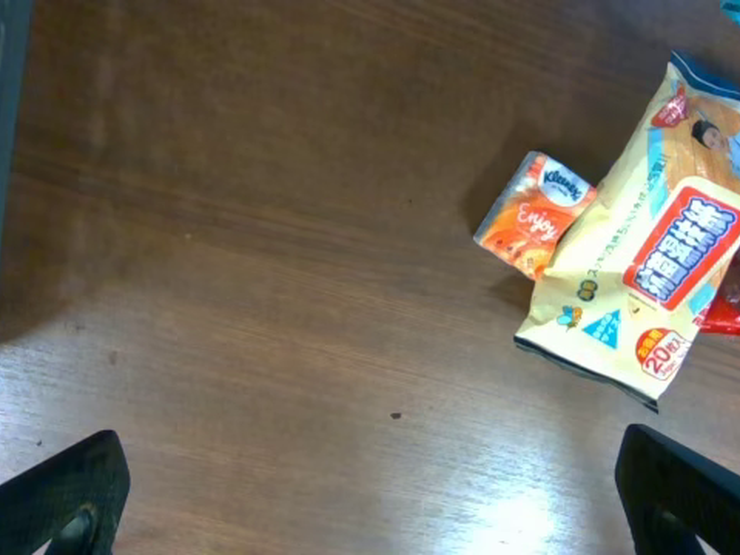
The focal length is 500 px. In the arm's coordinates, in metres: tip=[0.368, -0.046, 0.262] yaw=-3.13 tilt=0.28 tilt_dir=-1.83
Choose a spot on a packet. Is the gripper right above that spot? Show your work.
Packet: pixel (725, 154)
Where the gripper would land: (346, 255)
Gap right in the image ≈ 0.239 m
Gap up in the image ≈ 0.072 m
Image right, in the arm's axes = (cos(yaw), sin(yaw)) = (cos(-3.13), sin(-3.13)) = (-1.000, -0.012)
Image up, in the arm's axes = (-sin(yaw), cos(yaw)) = (0.012, -1.000)
Move = gap right × image right + gap up × image up = 0.239 × (-1.000, -0.012) + 0.072 × (0.012, -1.000) = (-0.238, -0.075) m
New position = tip + move = (0.368, -0.046) + (-0.238, -0.075) = (0.130, -0.121) m
Distance to move = √((-0.238)² + (-0.075)²) = 0.250 m
Lined up (within 0.02 m)? 0.250 ≥ 0.02, so no
